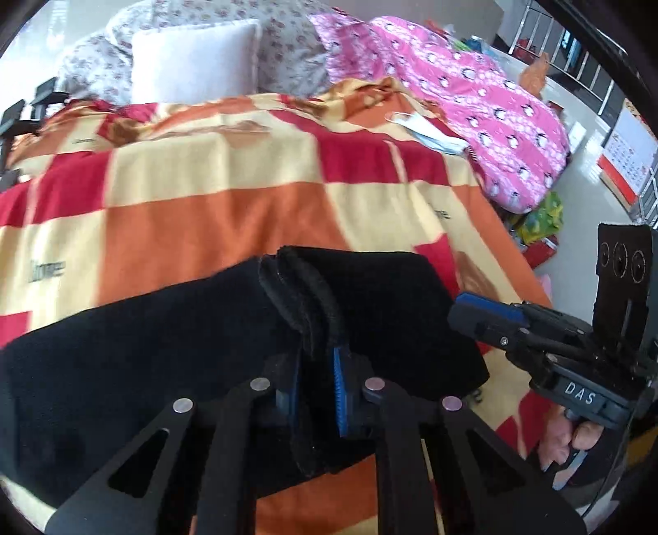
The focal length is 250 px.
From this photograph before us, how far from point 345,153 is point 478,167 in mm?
471

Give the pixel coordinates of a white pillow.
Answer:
(193, 61)

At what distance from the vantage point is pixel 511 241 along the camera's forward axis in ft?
1.082

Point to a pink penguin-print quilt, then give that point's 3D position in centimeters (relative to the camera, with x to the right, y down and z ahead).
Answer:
(473, 103), at (55.8, -58.9, 62.5)

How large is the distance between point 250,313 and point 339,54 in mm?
921

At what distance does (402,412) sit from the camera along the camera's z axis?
63 millimetres

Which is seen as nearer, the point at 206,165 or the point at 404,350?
the point at 404,350

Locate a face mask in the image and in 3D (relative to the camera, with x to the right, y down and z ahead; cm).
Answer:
(427,132), at (25.3, -31.2, 47.7)

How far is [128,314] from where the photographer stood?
0.435 ft

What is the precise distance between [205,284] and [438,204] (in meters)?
0.336

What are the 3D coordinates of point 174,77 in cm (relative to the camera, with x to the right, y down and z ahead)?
(-37.9, -51.2, 45.1)

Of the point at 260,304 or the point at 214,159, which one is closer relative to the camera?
the point at 260,304

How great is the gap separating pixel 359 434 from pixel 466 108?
101.5cm

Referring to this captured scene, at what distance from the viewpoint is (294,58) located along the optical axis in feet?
2.181

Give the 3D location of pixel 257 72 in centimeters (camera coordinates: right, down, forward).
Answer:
(-19.2, -64.8, 63.4)

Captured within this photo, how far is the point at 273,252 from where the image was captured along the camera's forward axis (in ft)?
0.733

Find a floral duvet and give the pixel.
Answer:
(288, 45)

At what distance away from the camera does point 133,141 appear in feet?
1.426

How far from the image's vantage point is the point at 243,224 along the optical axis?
231 mm

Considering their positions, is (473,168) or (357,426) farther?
(473,168)

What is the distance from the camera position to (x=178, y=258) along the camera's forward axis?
0.197 m
